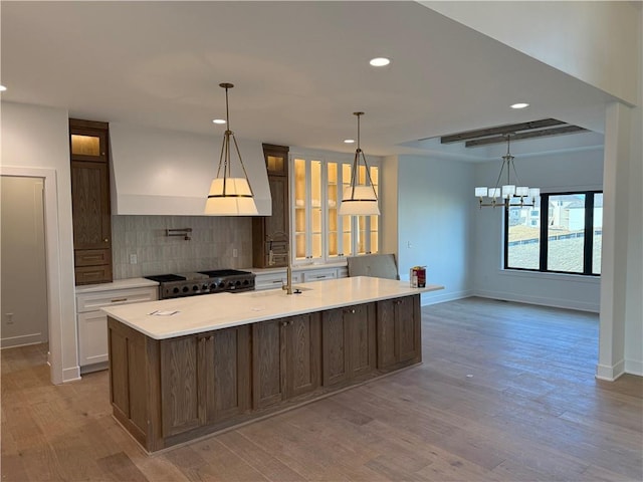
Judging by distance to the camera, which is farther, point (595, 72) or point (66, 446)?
point (595, 72)

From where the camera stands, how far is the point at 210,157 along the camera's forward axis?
216 inches

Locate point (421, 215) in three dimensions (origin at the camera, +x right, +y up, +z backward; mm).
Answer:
(1752, 449, -7953)

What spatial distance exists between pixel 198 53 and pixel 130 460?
8.78 feet

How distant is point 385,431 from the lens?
132 inches

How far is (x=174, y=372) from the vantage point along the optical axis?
309 centimetres

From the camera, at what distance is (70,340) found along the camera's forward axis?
4434 millimetres

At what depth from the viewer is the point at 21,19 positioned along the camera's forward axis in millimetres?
2430

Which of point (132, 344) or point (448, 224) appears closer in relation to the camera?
point (132, 344)

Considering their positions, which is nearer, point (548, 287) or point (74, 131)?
point (74, 131)

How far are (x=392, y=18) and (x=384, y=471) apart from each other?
2.65 meters

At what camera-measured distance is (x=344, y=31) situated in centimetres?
259

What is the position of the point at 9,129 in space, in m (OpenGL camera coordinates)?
(-2.79, 1.00, -4.05)

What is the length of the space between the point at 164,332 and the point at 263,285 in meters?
3.10

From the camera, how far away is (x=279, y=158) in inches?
247

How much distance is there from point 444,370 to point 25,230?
5.24 metres

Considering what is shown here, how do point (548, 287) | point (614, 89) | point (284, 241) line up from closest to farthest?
point (614, 89) < point (284, 241) < point (548, 287)

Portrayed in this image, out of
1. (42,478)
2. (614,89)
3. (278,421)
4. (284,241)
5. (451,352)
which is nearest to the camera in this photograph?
(42,478)

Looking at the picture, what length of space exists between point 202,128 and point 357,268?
3198 millimetres

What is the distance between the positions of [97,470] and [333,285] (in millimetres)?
2649

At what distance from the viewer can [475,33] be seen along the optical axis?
2.68 meters

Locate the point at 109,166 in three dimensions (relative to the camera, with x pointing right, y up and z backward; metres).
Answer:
(-2.25, 0.79, -4.80)

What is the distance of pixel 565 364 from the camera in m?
4.82
